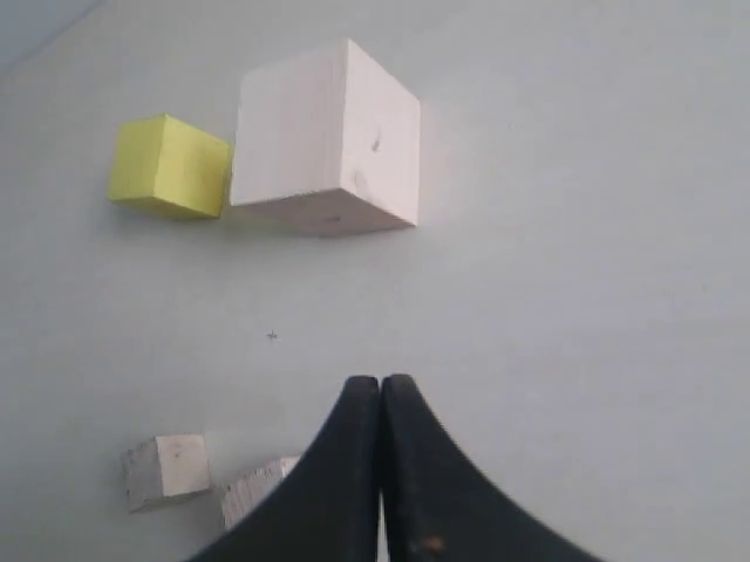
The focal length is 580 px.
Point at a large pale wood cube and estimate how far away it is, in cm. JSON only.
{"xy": [326, 163], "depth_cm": 29.6}
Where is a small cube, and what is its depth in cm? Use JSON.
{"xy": [168, 467], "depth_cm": 38.8}
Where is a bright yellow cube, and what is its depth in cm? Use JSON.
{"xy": [170, 169], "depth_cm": 42.1}
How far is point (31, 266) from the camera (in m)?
0.617
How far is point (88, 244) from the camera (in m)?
0.562
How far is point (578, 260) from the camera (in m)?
0.295
